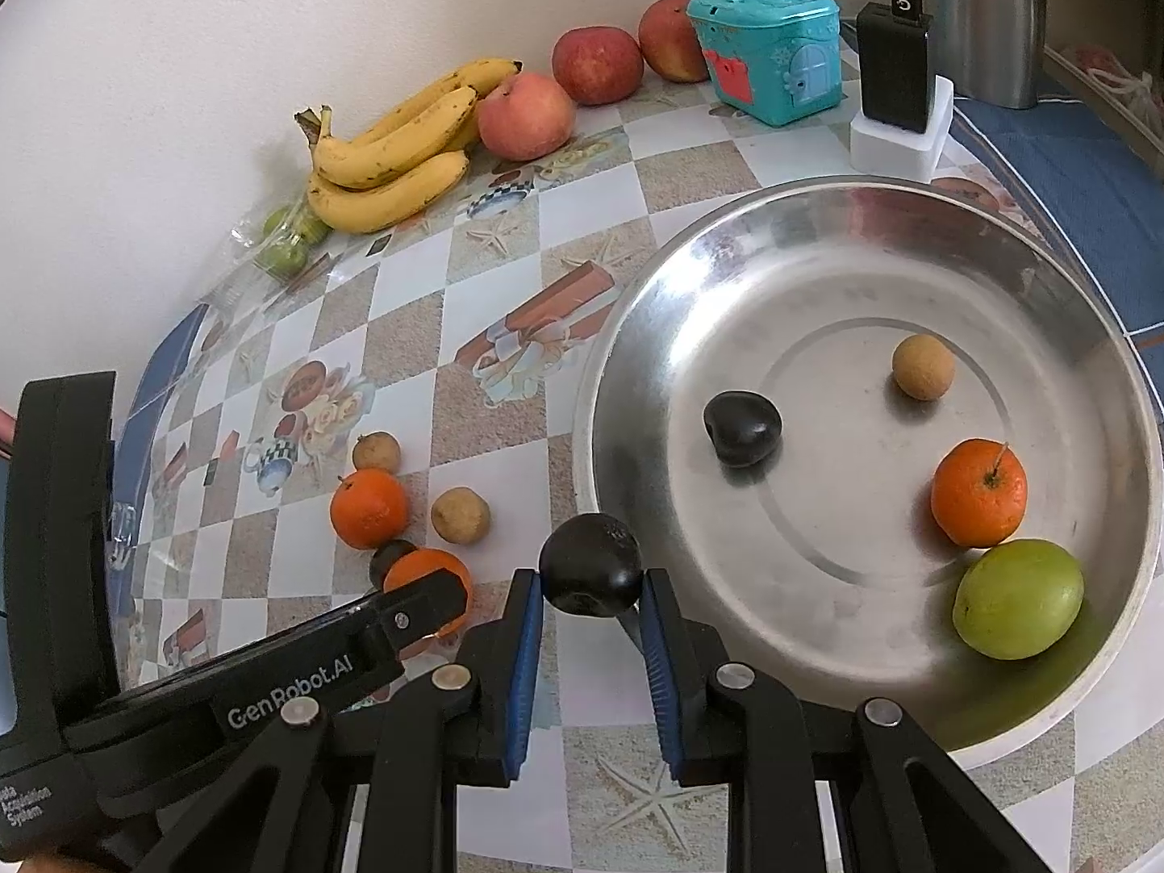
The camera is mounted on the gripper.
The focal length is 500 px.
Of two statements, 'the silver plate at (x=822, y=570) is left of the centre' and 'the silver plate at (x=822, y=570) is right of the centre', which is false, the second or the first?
the first
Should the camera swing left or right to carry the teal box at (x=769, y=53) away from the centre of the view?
left
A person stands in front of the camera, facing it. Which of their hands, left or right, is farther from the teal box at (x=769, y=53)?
right
